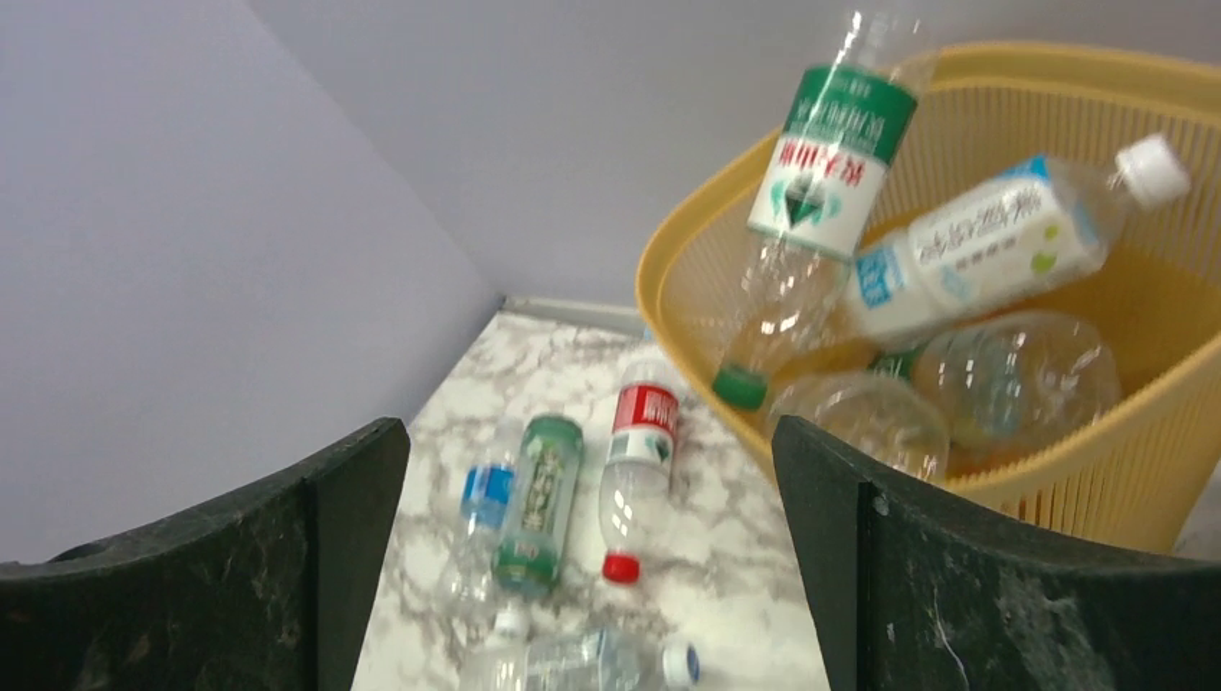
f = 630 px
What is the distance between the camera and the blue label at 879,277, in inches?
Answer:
Around 13.6 in.
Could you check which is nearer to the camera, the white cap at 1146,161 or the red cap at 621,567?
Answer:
The white cap.
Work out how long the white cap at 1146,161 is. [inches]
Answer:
Around 1.1 in.
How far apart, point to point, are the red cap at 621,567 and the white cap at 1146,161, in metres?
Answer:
Around 0.437 m.
